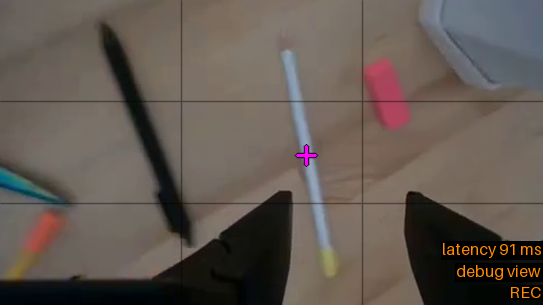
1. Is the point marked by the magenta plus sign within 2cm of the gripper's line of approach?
no
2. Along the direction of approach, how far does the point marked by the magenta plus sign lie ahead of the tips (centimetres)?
approx. 14.8cm
